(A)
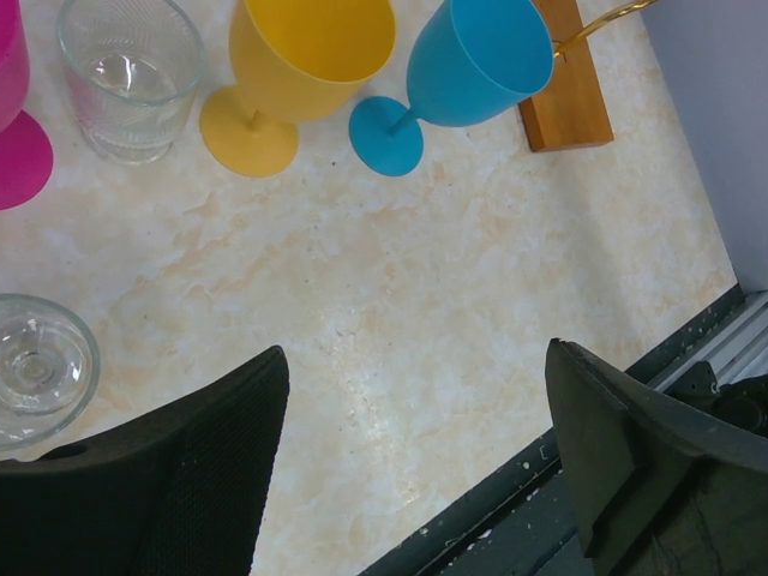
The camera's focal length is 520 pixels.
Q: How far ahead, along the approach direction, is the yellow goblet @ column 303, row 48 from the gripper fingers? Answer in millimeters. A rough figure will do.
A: 243 mm.
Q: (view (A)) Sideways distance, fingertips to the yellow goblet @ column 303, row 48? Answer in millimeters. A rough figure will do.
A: 77 mm to the left.
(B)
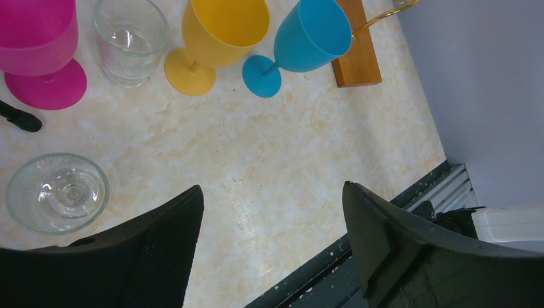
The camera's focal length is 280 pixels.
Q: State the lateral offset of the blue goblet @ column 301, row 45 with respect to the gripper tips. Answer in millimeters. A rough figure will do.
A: 30 mm to the right.
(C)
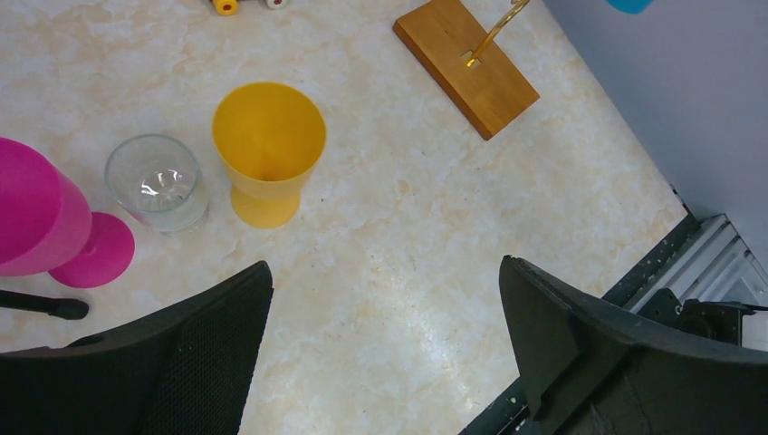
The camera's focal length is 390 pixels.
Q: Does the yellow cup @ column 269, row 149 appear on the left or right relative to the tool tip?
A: Left.
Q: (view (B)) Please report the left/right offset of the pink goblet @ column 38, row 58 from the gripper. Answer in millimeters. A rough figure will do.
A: 175 mm to the left.
